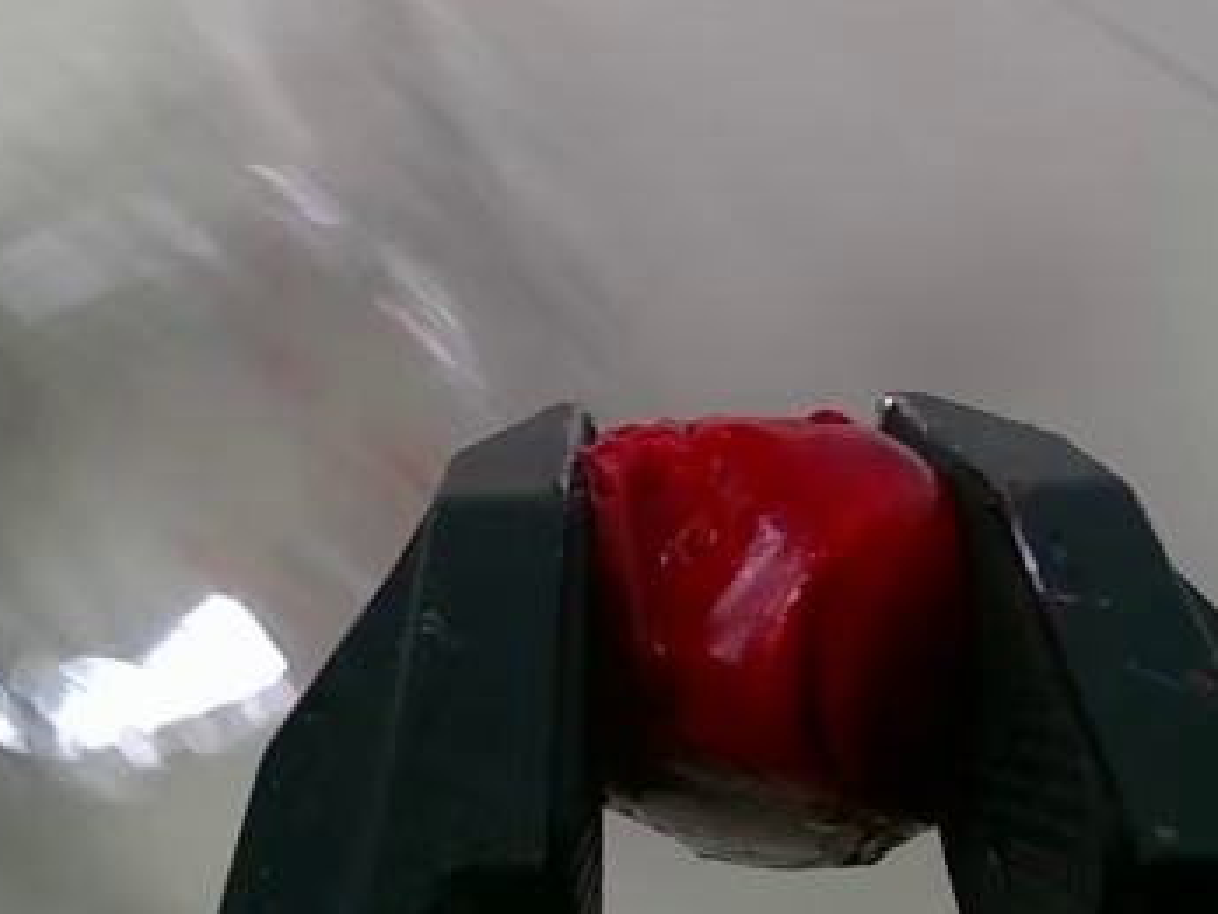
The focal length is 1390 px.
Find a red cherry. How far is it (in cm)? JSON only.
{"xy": [768, 621], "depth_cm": 7.2}
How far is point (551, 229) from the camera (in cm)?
31.6
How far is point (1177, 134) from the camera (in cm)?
32.0
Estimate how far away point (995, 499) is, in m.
0.076
